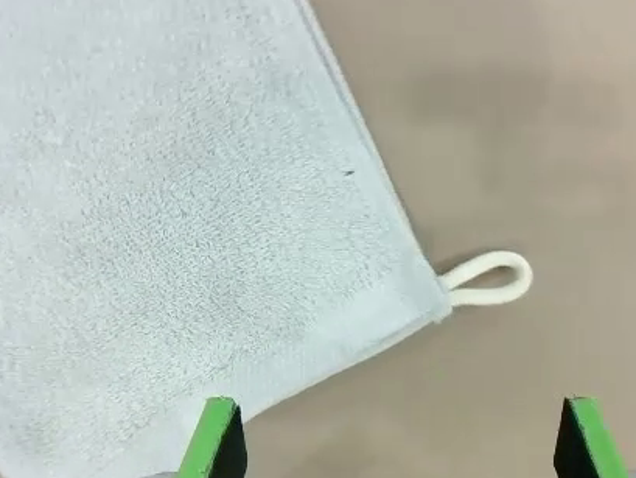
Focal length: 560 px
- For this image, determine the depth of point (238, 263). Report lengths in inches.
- 7.4 inches
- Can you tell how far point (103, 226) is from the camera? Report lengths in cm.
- 17.7 centimetres
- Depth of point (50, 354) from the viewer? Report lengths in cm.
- 18.0 centimetres
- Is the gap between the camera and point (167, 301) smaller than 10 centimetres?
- nope
